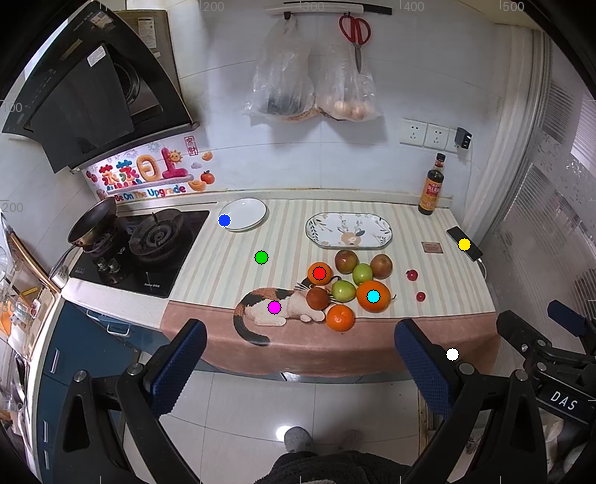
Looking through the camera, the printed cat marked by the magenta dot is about 57.1 cm away.
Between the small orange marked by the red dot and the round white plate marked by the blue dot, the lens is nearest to the small orange.
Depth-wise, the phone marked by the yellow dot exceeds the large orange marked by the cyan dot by 15.3 cm.
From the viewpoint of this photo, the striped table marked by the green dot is 68.5 cm away.
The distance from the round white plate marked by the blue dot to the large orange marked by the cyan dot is 57.5 cm.
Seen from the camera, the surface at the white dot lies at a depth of 49.6 cm.
